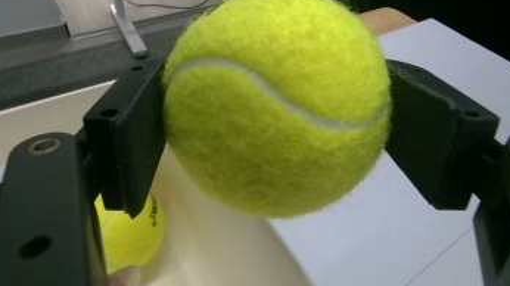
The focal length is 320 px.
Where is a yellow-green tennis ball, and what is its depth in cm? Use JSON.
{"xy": [276, 112], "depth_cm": 8.0}
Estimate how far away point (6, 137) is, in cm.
19.0
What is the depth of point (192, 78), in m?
0.087
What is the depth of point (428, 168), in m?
0.087
